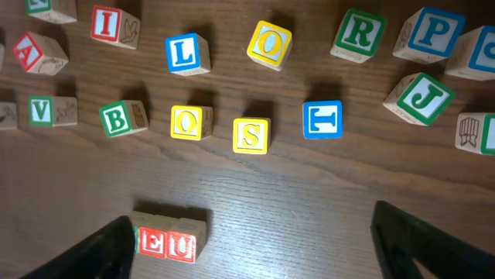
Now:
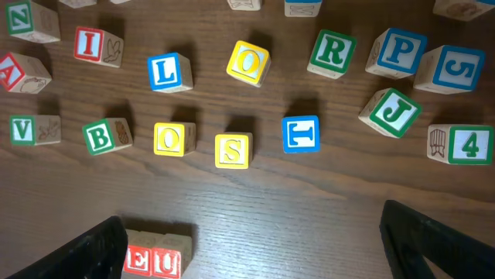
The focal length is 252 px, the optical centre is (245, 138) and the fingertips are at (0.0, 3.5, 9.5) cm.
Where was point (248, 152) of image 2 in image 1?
[267, 137]
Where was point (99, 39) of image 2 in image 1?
[116, 18]
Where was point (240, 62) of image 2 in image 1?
[261, 43]
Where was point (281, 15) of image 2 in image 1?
out of view
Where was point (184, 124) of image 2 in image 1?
[201, 107]
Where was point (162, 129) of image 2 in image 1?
[179, 111]
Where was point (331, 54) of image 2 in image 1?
[358, 35]
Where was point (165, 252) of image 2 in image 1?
[180, 235]
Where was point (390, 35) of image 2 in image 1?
[425, 15]
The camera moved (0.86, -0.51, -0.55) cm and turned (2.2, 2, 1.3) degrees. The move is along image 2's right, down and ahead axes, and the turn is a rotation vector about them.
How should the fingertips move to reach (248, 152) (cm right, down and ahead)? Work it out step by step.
Match in image 1: (267, 137)
Lens distortion: small
Without the rotation = (267, 137) rotated by (-2.2, -2, -1.3) degrees = (258, 146)
Shift in x = 258 - 248 = 10 px
Pixels from centre = 258 - 245 = 13 px
Depth = (focal length * move right - pixels from centre * move ahead) / shift = (252 * 0.86 - 13 * (-0.55)) / 10 = (216.72 - (-7.15)) / 10 = 223.87 / 10 = 22.4 cm
Right of the camera = (x - centre x) * depth / focal length = (248 - 245) * 22.4 / 252 = 0.3 cm
Down from the camera = (y - centre y) * depth / focal length = (152 - 138) * 22.4 / 252 = 1.2 cm
Offset = (right, down, depth) - fingertips = (0.3, 1.2, 22.4) - (0.0, 3.5, 9.5) = (0.3, -2.3, 12.9) cm
Would the fingertips close on that exact spot? no
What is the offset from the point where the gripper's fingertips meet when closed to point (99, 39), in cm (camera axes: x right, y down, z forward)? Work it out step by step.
Match in image 1: (116, 18)
Lens distortion: small
Without the rotation = (116, 18) rotated by (-2.2, -2, -1.3) degrees = (104, 31)
Shift in y = 31 - 39 = -8 px, too small to triangulate
Depth ≈ 23.3 cm
Right of the camera ≈ -13.7 cm
Down from the camera ≈ -9.3 cm
Offset = (right, down, depth) - fingertips = (-13.7, -9.3, 23.3) - (0.0, 3.5, 9.5) = (-13.7, -12.8, 13.8) cm
Would the fingertips close on that exact spot? no
